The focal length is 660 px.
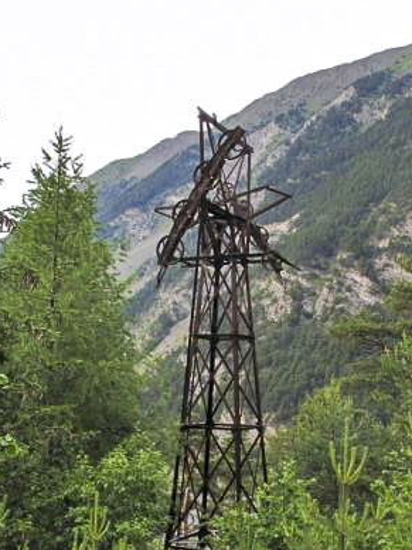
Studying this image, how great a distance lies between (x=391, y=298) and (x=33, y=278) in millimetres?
19106

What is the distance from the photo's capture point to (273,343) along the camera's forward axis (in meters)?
78.0

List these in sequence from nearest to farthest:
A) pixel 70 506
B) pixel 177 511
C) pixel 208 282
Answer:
pixel 70 506
pixel 177 511
pixel 208 282

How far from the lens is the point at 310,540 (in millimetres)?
4641

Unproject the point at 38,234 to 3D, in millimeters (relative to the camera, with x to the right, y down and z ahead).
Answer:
(-3283, -782, 13098)

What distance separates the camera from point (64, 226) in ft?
43.7

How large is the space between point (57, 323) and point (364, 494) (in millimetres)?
12982

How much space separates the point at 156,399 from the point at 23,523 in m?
5.05

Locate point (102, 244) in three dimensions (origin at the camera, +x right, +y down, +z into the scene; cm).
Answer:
(-212, -61, 1363)

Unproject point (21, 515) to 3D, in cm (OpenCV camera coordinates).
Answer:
(-269, 351, 950)

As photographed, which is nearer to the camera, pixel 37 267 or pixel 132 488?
pixel 132 488

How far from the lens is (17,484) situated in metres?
9.73

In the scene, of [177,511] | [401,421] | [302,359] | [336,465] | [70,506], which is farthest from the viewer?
[302,359]

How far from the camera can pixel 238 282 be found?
13135mm

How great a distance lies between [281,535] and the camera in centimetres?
997

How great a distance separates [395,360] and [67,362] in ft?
35.6

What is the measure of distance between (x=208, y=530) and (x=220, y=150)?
735 centimetres

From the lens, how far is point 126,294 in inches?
597

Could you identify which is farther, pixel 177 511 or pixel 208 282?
pixel 208 282

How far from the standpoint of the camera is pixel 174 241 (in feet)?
44.6

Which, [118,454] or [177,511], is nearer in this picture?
[118,454]

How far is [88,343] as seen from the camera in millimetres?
12203

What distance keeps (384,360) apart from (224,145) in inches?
345
